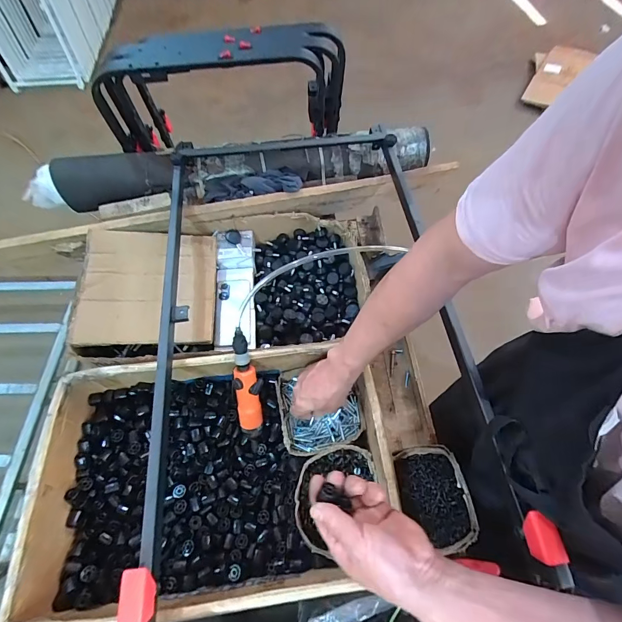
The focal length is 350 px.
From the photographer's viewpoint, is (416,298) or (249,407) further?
(249,407)

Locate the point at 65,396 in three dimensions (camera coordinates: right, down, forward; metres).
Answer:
(-0.401, 0.139, 0.579)

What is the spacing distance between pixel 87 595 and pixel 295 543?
0.306 meters

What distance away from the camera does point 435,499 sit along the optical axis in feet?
2.102

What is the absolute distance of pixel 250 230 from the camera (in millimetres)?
836

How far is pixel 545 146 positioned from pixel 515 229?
0.221ft

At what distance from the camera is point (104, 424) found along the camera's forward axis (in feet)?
2.067

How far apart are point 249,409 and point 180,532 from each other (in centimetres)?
22.1

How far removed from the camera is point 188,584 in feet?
1.756

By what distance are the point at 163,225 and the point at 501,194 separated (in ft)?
2.227

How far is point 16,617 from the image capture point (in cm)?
44.4

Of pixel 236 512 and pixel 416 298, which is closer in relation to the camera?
pixel 416 298

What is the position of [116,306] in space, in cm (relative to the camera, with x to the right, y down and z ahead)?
(-38.9, -0.8, 70.8)

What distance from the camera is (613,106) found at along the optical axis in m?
0.215

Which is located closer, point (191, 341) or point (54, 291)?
point (191, 341)

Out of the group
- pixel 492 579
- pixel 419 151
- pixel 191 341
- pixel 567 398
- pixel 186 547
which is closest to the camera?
pixel 567 398

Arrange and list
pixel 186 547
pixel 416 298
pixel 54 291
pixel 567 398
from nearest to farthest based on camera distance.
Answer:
pixel 567 398 < pixel 416 298 < pixel 186 547 < pixel 54 291

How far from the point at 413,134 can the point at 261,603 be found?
38.11 inches

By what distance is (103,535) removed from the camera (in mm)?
572

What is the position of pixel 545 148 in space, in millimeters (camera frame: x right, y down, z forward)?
(178, -123, 270)

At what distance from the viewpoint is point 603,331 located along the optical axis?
0.262m

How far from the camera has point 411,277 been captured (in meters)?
0.437

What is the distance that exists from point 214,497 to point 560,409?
535 millimetres
